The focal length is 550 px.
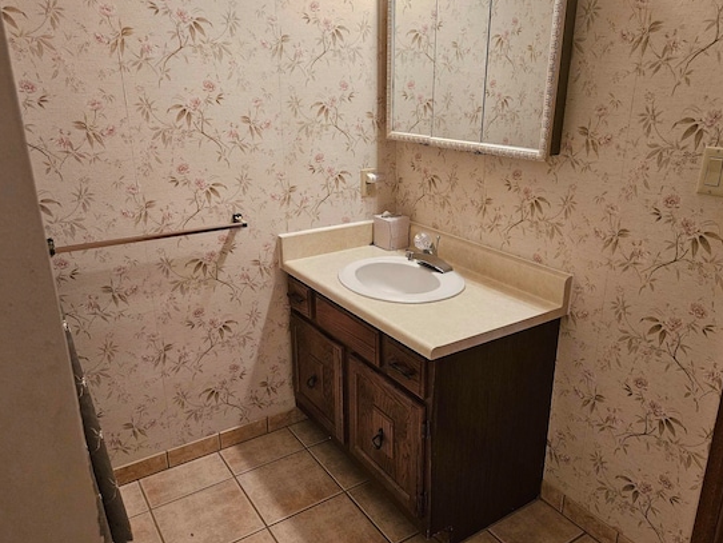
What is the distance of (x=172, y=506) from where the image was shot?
1950 mm

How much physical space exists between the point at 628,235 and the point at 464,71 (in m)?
0.78

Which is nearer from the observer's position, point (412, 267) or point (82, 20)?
point (82, 20)

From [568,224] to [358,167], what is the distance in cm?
91

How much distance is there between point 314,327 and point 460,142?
864mm

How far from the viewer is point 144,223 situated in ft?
6.05

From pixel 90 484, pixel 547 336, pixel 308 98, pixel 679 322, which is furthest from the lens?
pixel 308 98

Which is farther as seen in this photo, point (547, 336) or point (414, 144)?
point (414, 144)

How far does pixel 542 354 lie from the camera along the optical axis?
171 cm

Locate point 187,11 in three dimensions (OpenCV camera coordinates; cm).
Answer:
(-54, -81, 174)

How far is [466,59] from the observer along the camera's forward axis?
182 cm

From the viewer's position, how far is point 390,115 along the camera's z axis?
84.9 inches

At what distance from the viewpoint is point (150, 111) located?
176cm

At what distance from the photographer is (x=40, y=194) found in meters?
1.66

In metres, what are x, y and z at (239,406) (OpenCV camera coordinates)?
(-0.49, 0.54, 2.23)

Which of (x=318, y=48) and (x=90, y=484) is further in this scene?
(x=318, y=48)

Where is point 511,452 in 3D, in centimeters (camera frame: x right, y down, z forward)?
(49, 59, 177)

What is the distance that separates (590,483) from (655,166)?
1.01m

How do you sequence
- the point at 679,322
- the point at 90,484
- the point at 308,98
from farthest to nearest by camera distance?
the point at 308,98 → the point at 679,322 → the point at 90,484

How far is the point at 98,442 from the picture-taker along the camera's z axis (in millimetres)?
1707

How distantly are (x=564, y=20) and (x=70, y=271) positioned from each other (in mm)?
1644

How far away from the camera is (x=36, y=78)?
1.58 m

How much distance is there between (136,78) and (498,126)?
3.73 feet
